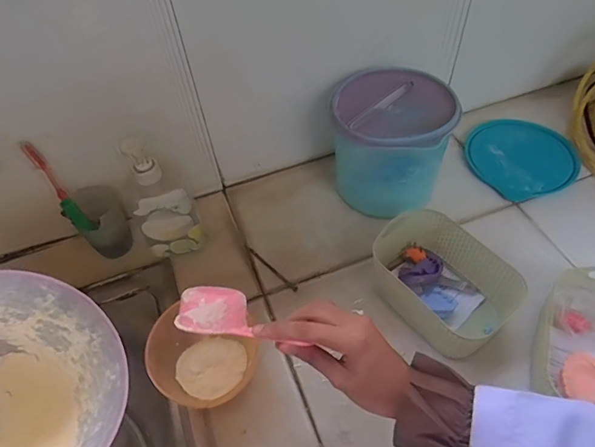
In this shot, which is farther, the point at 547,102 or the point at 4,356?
the point at 547,102

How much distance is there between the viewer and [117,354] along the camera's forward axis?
0.354m

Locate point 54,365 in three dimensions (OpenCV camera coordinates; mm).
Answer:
(-226, 132, 411)

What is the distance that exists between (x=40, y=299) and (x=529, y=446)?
0.397m

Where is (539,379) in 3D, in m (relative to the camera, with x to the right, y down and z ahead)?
(0.277, 0.179, 0.506)

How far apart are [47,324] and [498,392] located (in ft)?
1.254

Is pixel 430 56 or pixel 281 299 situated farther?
pixel 430 56

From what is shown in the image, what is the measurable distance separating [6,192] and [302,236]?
407 millimetres

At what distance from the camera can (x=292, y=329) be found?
36.3cm

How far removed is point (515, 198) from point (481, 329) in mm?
238

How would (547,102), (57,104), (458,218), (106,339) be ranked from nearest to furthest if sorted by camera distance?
(106,339) → (57,104) → (458,218) → (547,102)

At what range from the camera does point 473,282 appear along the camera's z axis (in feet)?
1.883

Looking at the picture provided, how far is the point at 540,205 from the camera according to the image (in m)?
0.658

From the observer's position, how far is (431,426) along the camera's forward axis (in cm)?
36.3

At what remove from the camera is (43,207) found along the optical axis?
63.2 centimetres

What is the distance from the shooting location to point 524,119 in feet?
2.551

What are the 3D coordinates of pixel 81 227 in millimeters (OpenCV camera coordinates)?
(-287, 5, 587)

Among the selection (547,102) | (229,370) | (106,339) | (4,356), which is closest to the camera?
(106,339)

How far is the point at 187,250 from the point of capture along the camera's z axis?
63.5 centimetres

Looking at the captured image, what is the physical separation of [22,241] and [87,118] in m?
0.222

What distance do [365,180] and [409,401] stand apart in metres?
0.327

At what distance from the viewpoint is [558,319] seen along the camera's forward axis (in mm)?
525

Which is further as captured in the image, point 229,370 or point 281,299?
point 281,299
